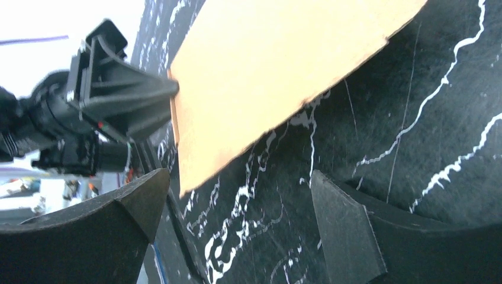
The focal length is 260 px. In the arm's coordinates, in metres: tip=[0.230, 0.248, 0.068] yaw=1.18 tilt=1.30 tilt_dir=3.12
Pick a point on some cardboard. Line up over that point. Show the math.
Cardboard: pixel (267, 51)
Going straight down, the gripper lands at: (298, 180)
Error right in the image ≈ 0.028 m, after correcting for the viewing angle (in raw pixels, the point is left of the landing spot)
Error up in the image ≈ 0.067 m
Image right, in the arm's axes = (cos(yaw), sin(yaw)) = (cos(1.18), sin(1.18)) = (0.381, 0.925)
Image up, in the arm's axes = (-sin(yaw), cos(yaw)) = (-0.925, 0.381)
Move = error right · image right + error up · image up = 0.028 · (0.381, 0.925) + 0.067 · (-0.925, 0.381) = (-0.051, 0.051) m
Goal = tip + move = (0.230, 0.248) + (-0.051, 0.051) = (0.179, 0.299) m
Length of the move = √((-0.051)² + 0.051²) = 0.072 m
Lined up before the move (within 0.02 m)? 0.072 ≥ 0.02, so no
